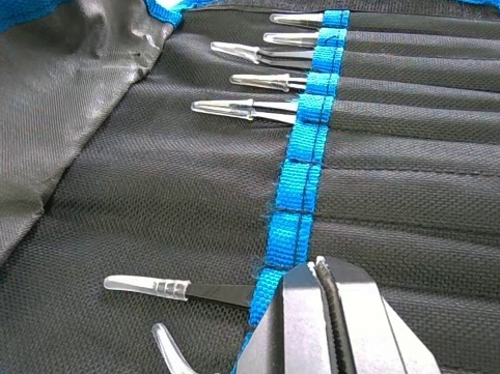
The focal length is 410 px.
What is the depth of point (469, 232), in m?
0.124
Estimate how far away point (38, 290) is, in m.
0.124
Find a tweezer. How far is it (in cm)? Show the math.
Pixel: (294, 59)
Edge pixels: (214, 51), (310, 60)
Size in the image = √((310 − 214)² + (60 − 51)²) = 96 px
Physical size ≈ 4.7 cm
Distance from the camera = focal length × physical size ÷ size in the image = 410 × 4.7 ÷ 96 = 20.1 cm
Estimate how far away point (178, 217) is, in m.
0.137
